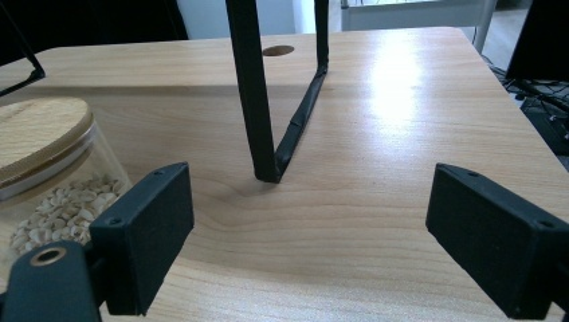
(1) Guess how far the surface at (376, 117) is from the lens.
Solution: Around 24.4 centimetres
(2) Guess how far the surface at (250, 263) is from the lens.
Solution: Around 14.8 centimetres
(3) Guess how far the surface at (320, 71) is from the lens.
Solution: Around 32.0 centimetres
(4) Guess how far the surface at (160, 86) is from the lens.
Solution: Around 36.3 centimetres
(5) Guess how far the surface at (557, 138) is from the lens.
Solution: Around 109.3 centimetres
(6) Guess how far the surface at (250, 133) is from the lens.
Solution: Around 16.6 centimetres
